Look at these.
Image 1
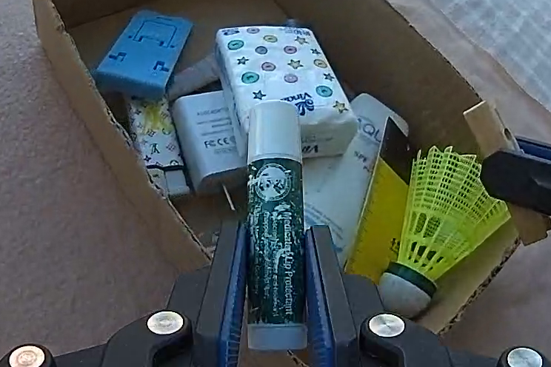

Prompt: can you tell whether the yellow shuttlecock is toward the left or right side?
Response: Right

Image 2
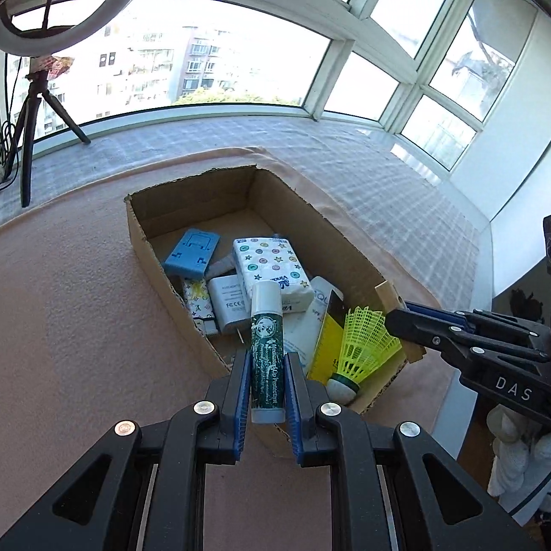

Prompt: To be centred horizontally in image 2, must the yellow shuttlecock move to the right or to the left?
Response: Left

